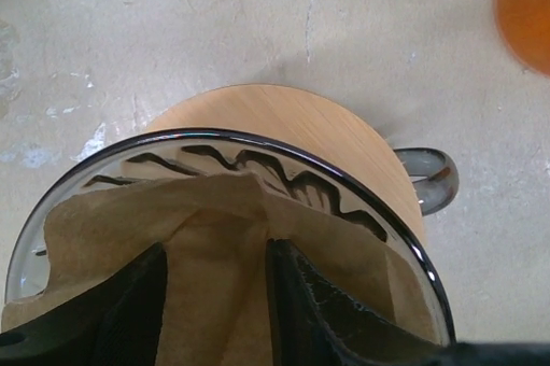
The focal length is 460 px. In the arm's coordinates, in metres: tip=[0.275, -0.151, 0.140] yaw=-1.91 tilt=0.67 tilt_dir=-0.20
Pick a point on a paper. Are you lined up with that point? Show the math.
Paper: pixel (213, 215)
Spot straight below the gripper: (223, 246)
Offset right in the image ≈ 0.000 m
Offset up in the image ≈ 0.016 m
Image right, in the arm's axes = (cos(yaw), sin(yaw)) = (cos(-1.91), sin(-1.91)) = (-0.333, -0.943)
Image up, in the arm's axes = (-sin(yaw), cos(yaw)) = (0.943, -0.333)
Move = offset right × image right + offset up × image up = 0.000 × (-0.333, -0.943) + 0.016 × (0.943, -0.333) = (0.015, -0.005) m
Goal = tip + move = (0.275, -0.151) + (0.015, -0.005) = (0.290, -0.156) m
Distance to move = √(0.015² + (-0.005)²) = 0.016 m
Lined up (within 0.02 m)? 0.016 < 0.02, so yes
